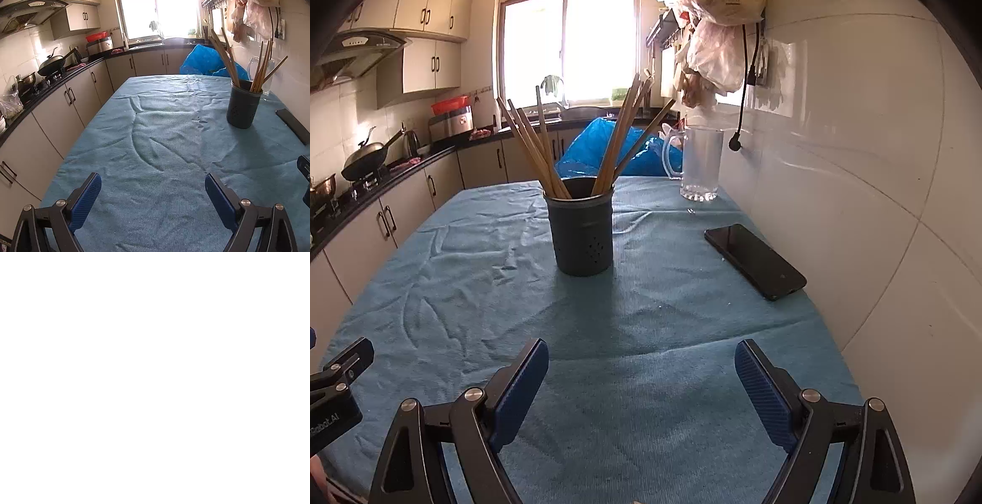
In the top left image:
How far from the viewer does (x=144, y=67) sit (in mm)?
1487

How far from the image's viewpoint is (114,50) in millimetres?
1638

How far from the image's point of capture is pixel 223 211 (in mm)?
68

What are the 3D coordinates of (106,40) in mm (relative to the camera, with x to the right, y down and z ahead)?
(-572, -1036, 1323)

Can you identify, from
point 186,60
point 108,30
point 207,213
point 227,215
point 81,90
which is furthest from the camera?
point 108,30

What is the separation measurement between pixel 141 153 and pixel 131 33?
85.52 inches

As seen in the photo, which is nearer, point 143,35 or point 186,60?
point 186,60

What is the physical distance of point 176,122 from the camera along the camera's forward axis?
0.327 metres

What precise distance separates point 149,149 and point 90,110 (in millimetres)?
1200

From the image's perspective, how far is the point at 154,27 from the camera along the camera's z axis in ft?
4.696

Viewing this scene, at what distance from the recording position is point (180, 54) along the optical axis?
1333 millimetres

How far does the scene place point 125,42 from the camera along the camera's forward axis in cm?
156.1

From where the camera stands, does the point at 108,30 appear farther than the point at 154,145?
Yes

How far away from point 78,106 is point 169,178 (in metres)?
1.147

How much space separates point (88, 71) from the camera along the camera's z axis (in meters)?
1.185

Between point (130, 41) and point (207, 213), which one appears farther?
point (130, 41)

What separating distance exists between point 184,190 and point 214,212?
6.1 centimetres

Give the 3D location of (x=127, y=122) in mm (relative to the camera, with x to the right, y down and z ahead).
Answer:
(-73, -11, 351)

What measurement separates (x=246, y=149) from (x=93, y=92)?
1400 mm

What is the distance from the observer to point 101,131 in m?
0.330

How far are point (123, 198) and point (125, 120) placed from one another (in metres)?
0.216

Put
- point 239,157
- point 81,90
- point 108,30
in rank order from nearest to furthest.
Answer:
point 239,157
point 81,90
point 108,30

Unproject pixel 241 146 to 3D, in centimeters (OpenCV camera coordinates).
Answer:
(18.3, 4.0, 24.3)
